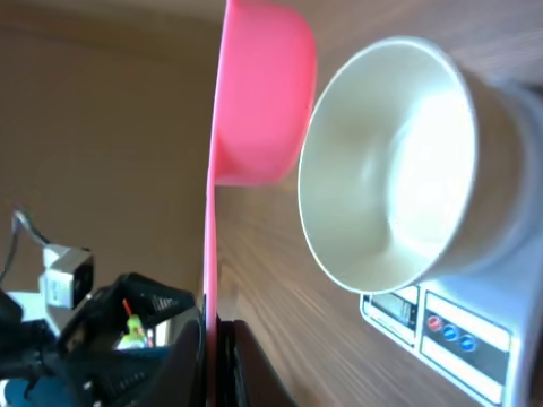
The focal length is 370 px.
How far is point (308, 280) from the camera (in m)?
0.50
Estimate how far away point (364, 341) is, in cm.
38.4
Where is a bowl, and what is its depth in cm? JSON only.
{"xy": [411, 159], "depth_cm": 28.9}
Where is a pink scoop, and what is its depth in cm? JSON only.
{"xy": [268, 57], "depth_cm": 11.4}
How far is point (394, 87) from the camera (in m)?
0.27
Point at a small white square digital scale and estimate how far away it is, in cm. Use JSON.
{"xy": [464, 320], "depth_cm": 25.6}
